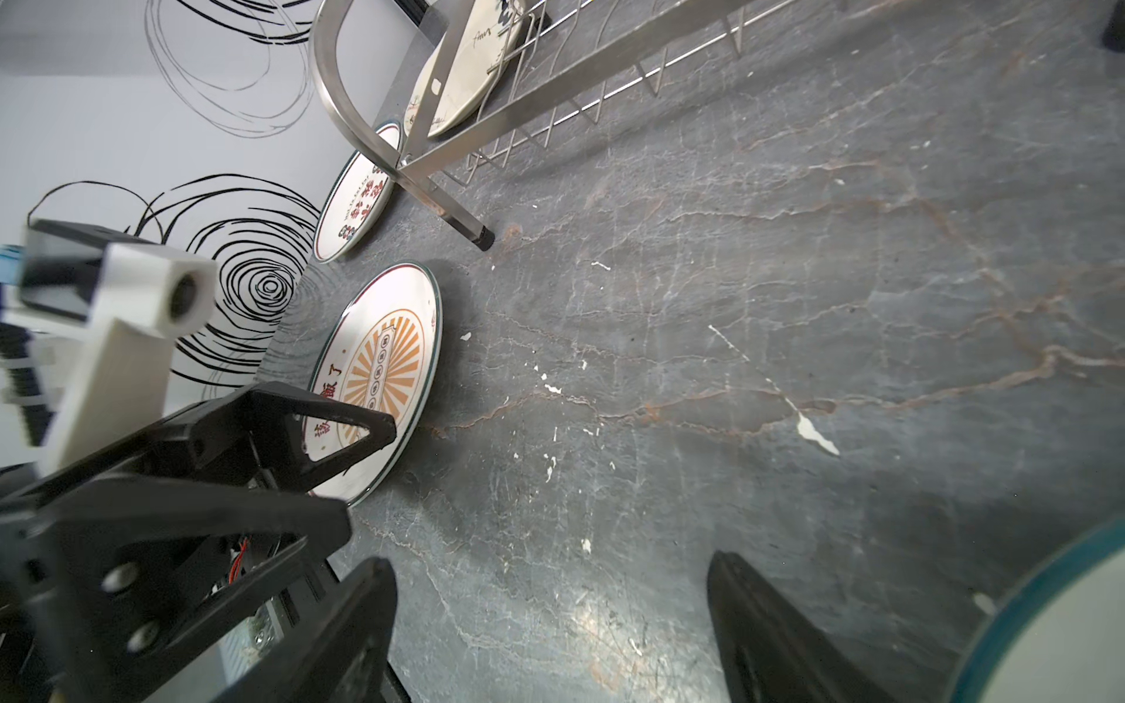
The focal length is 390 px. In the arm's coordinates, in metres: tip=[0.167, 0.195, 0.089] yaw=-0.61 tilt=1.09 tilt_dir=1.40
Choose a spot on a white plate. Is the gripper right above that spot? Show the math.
White plate: pixel (377, 362)
Where the gripper would land: (681, 567)
Offset right in the image ≈ -0.247 m
Offset up in the image ≈ 0.149 m
Image right, in the arm's axes = (cos(yaw), sin(yaw)) = (cos(-0.61), sin(-0.61)) = (0.820, -0.573)
Image up, in the arm's axes = (-sin(yaw), cos(yaw)) = (0.573, 0.820)
Move = offset right · image right + offset up · image up = -0.247 · (0.820, -0.573) + 0.149 · (0.573, 0.820) = (-0.117, 0.264) m
Target = tip + move = (0.167, 0.195) + (-0.117, 0.264) = (0.050, 0.459) m
Distance to move = √((-0.117)² + 0.264²) = 0.289 m
Lined up (within 0.02 m)? 0.289 ≥ 0.02, so no
